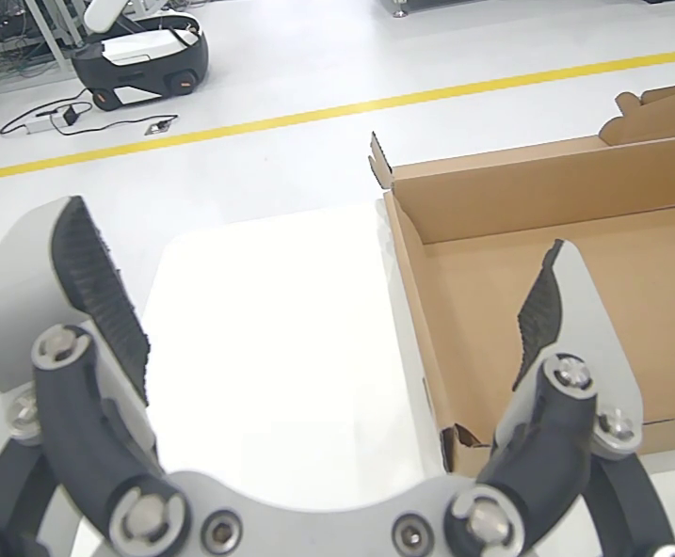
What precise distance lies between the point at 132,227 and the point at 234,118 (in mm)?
791

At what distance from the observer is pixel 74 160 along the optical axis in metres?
2.061

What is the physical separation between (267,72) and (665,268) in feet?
7.934

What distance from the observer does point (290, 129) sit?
6.391 ft

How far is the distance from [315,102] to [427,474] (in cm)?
204.7

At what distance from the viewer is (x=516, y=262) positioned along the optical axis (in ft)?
1.280

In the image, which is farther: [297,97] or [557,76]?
[297,97]

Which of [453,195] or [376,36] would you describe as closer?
[453,195]

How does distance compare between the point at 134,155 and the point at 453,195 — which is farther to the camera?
the point at 134,155

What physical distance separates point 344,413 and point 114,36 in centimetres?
271.6

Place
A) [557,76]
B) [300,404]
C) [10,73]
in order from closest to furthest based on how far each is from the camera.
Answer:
1. [300,404]
2. [557,76]
3. [10,73]

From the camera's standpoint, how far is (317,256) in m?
0.438

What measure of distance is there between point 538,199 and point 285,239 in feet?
0.788

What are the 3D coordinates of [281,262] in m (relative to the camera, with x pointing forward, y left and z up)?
(0.438, 0.054, 0.015)

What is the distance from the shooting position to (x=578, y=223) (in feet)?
1.345

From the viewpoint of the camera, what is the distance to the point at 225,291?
0.423 metres

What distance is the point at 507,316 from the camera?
35.4 centimetres

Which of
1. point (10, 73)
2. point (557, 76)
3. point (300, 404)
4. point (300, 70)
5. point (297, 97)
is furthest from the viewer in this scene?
point (10, 73)

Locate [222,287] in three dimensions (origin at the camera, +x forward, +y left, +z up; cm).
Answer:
(42.6, 10.9, -0.8)

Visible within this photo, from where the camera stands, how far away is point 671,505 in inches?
10.21

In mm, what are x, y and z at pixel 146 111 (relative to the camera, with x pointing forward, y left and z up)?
(2298, 1038, 900)

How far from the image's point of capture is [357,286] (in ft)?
1.349

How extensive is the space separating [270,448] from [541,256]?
0.877ft
